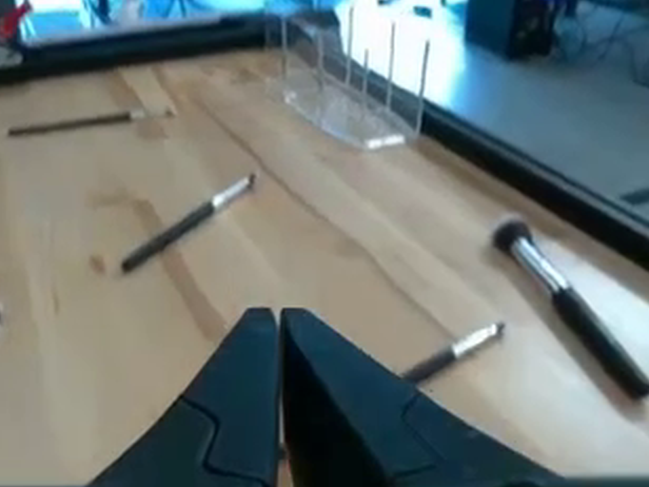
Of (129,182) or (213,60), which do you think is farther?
(213,60)

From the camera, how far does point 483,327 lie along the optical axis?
1.150 feet

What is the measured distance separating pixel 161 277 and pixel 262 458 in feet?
1.063

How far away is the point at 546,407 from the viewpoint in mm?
305

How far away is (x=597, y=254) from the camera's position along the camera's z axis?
1.352 ft

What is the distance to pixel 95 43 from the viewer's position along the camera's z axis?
71.2 centimetres

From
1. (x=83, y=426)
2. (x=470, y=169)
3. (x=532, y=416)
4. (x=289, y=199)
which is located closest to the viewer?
(x=83, y=426)

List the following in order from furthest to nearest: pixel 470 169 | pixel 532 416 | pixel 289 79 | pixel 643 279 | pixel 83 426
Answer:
pixel 289 79, pixel 470 169, pixel 643 279, pixel 532 416, pixel 83 426

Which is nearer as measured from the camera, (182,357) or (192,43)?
(182,357)

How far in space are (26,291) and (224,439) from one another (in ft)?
1.083

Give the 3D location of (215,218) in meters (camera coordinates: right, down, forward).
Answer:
(-0.070, -0.016, 0.433)

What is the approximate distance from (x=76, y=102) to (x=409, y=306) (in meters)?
0.399

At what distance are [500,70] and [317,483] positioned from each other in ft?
11.254

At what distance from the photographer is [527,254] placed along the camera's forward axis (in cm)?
39.3

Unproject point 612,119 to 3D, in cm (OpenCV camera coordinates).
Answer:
(109.3, -48.3, 281.5)

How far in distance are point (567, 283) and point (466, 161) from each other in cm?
16.5

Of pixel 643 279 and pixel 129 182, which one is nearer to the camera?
pixel 643 279

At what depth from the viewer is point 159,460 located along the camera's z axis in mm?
61

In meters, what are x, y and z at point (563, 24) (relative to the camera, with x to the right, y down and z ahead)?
(1.169, -1.092, 3.575)

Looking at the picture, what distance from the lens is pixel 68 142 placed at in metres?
0.530

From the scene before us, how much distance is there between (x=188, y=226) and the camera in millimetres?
417

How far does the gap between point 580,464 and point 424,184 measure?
0.240 meters

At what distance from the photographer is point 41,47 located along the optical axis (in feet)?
2.263
